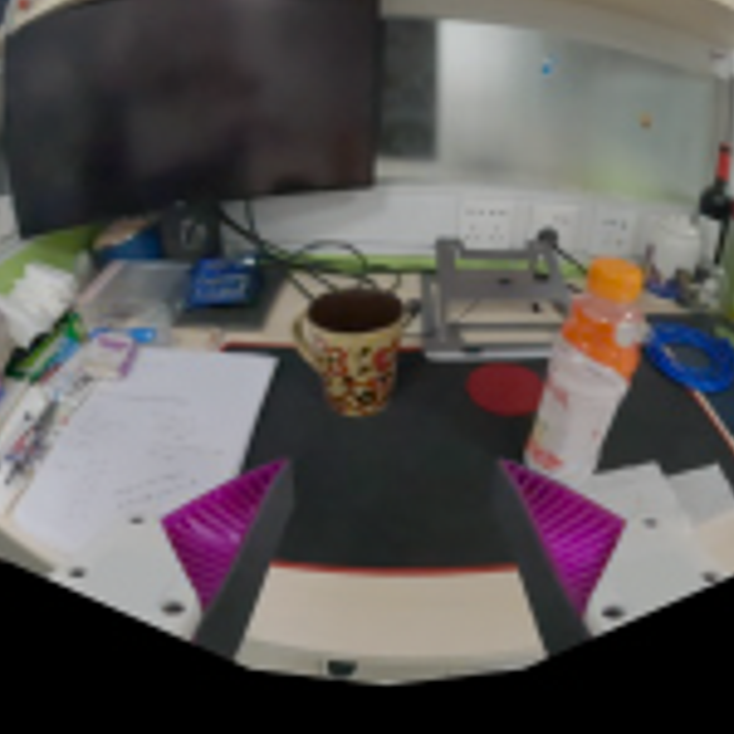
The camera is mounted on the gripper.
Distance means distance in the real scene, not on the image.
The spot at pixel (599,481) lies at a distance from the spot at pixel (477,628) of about 183 mm.
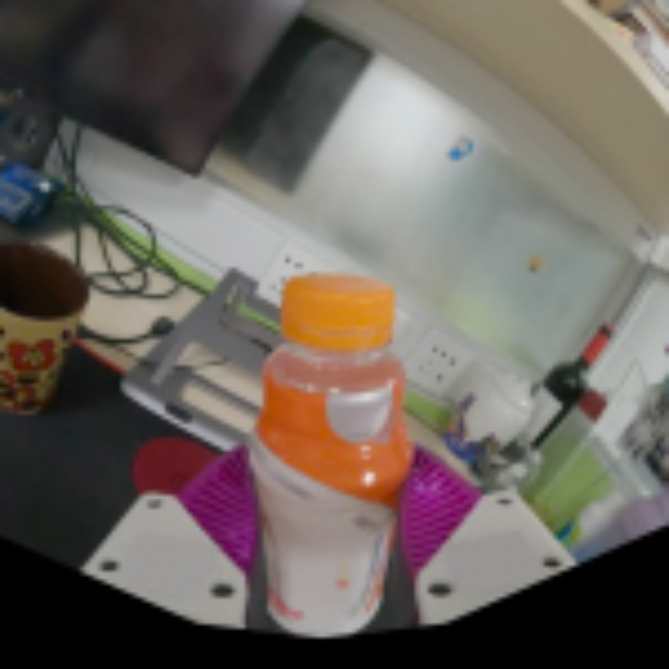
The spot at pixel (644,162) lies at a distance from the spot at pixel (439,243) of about 308 mm.
